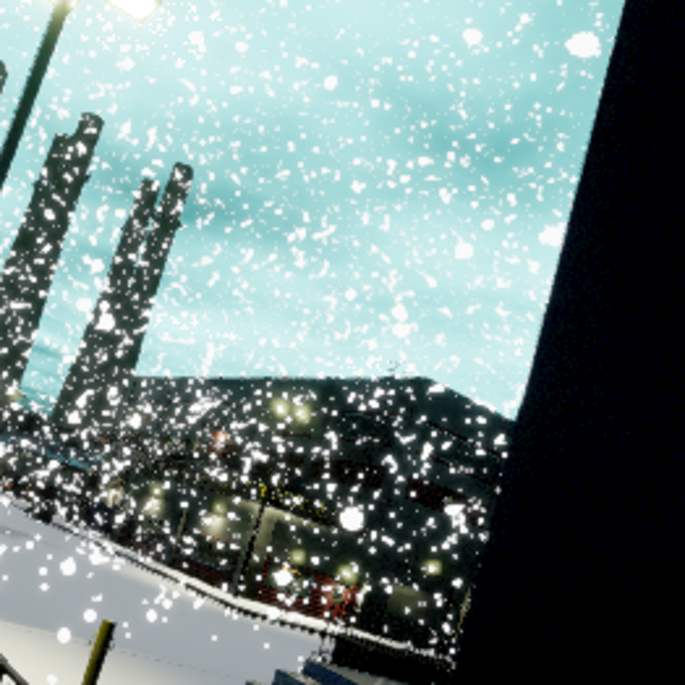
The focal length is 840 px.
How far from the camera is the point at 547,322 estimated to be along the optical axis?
204 cm

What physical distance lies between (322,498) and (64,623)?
35000 mm

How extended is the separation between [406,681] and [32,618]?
8.66 meters

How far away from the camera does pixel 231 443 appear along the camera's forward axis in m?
63.5

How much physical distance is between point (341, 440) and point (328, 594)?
436 inches

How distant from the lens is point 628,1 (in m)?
2.26

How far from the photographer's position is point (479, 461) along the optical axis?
5325cm

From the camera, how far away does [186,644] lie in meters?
21.8

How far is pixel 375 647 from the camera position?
14.2 meters

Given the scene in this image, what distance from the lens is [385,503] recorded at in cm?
4832

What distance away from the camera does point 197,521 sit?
156 ft

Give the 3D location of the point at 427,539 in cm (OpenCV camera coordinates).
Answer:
(466, 1180, 5020)

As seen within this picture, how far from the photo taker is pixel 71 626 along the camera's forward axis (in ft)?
60.6

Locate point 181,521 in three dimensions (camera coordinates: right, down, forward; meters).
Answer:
(-9.74, 10.86, 48.63)

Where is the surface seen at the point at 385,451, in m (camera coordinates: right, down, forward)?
(2.23, 6.62, 50.36)
